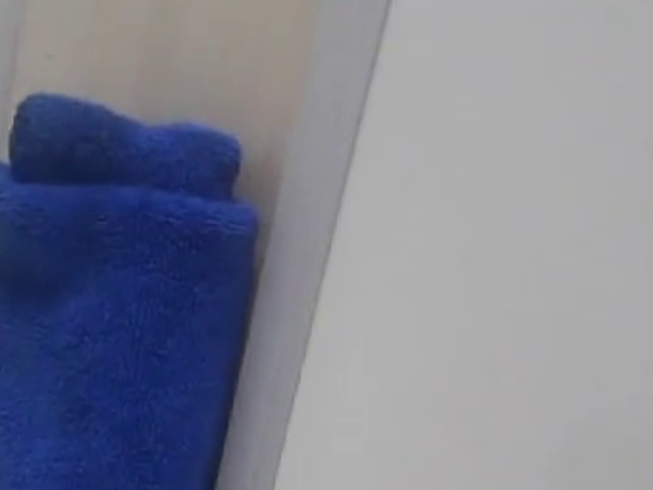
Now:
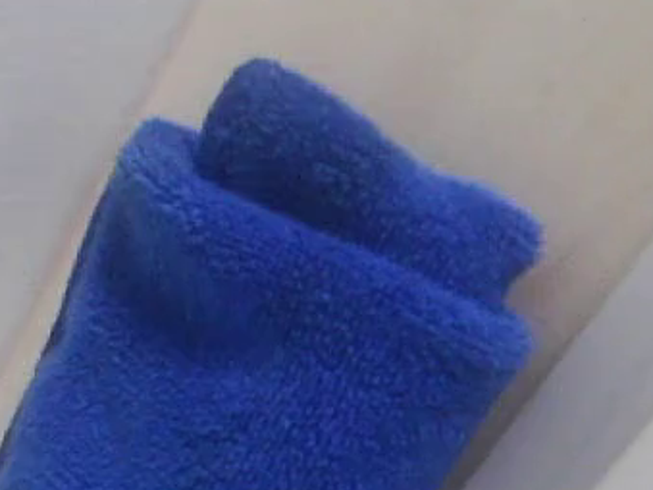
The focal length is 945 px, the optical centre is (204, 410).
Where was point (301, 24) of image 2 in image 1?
[76, 78]
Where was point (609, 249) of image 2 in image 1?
[280, 142]
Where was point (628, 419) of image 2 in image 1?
[322, 242]
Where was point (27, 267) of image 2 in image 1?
out of view
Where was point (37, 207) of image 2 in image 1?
out of view
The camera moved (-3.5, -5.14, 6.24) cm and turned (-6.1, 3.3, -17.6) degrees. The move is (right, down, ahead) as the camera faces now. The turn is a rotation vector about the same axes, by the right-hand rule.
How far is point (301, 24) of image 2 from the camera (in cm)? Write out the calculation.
In image 1: (76, 78)
Lens distortion: small
Corrected for the turn = (76, 78) rotated by (6.1, -3.3, 17.6) degrees = (142, -75)
Disparity in x = 142 - 301 = -159 px
Pixels from centre = 142 - 204 = -62 px
Depth = (focal length × move right - pixels from centre × move ahead) / disparity = (945 × (-3.5) - (-62) × 6.24) / (-159) = (-3307.5 - (-386.88)) / (-159) = -2920.62 / (-159) = 18.4 cm
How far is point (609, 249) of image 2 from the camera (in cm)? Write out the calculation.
In image 1: (280, 142)
Lens distortion: small
Corrected for the turn = (280, 142) rotated by (6.1, -3.3, 17.6) degrees = (323, 62)
Disparity in x = 323 - 609 = -286 px
Pixels from centre = 323 - 204 = 119 px
Depth = (focal length × move right - pixels from centre × move ahead) / disparity = (945 × (-3.5) - 119 × 6.24) / (-286) = (-3307.5 - 742.56) / (-286) = -4050.06 / (-286) = 14.2 cm
